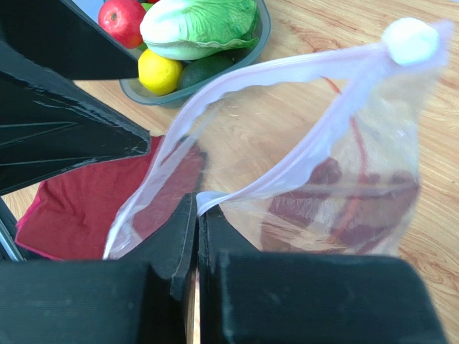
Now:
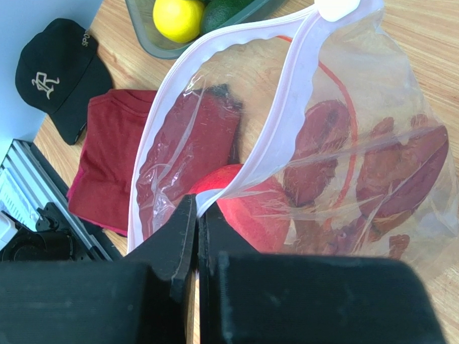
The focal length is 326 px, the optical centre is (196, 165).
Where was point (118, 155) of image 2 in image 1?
[81, 188]
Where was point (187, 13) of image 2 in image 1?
[168, 70]
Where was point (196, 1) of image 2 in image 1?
[177, 62]
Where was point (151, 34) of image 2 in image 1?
[133, 82]
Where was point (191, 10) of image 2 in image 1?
[172, 69]
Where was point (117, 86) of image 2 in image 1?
hidden
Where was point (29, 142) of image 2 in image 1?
out of view
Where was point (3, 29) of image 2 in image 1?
out of view
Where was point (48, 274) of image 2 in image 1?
on the gripper
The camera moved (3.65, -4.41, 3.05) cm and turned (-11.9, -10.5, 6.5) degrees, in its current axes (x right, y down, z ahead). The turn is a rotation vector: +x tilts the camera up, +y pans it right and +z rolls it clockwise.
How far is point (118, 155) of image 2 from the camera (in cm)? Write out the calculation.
Same point in image 1: (81, 188)
Lens distortion: small
Corrected for the turn = (81, 188) rotated by (11.9, 10.5, -6.5) degrees = (144, 130)
Shift in x = 144 - 118 = 26 px
Pixels from centre = 144 - 196 = -52 px
Depth = (focal length * move right - pixels from centre * move ahead) / shift = (326 * 3.65 - (-52) * 3.05) / 26 = (1189.9 - (-158.6)) / 26 = 1348.5 / 26 = 51.9 cm
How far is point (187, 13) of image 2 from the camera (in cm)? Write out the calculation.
Same point in image 1: (168, 70)
Lens distortion: small
Corrected for the turn = (168, 70) rotated by (11.9, 10.5, -6.5) degrees = (213, -8)
Shift in x = 213 - 187 = 26 px
Pixels from centre = 213 - 196 = 17 px
Depth = (focal length * move right - pixels from centre * move ahead) / shift = (326 * 3.65 - 17 * 3.05) / 26 = (1189.9 - 51.85) / 26 = 1138.05 / 26 = 43.8 cm
